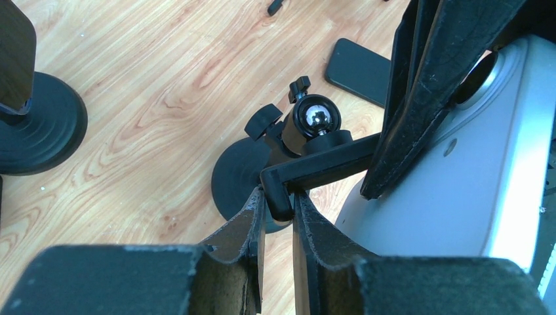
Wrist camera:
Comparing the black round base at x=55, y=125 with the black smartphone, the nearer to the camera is the black round base.
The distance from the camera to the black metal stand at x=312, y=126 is 14.4 cm.
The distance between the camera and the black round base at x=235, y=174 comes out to 31.7 cm.
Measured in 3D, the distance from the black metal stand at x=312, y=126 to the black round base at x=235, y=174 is 18.9 cm.
